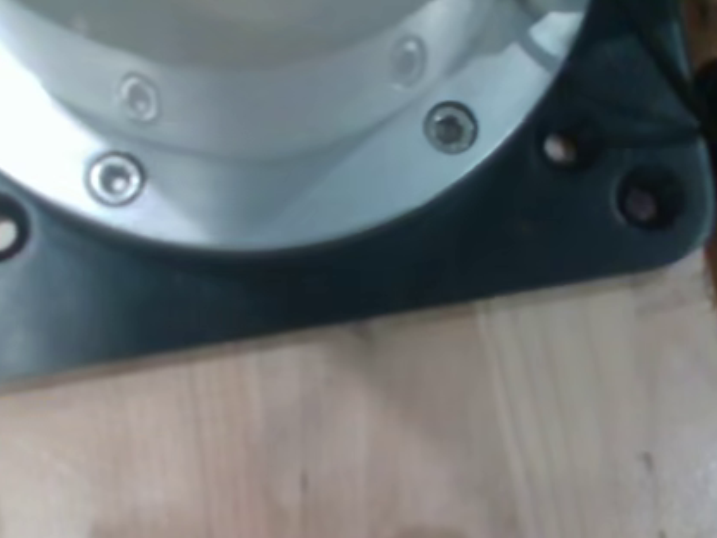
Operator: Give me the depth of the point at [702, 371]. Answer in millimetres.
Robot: 186 millimetres.
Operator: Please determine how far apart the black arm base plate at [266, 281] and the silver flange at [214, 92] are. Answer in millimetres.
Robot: 55 millimetres.
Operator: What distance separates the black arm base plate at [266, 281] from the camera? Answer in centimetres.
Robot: 16.3 centimetres.
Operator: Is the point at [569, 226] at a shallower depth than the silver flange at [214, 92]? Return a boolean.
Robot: False
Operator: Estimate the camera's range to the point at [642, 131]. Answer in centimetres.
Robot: 18.7 centimetres.
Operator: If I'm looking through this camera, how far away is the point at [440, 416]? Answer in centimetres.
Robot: 18.2 centimetres.
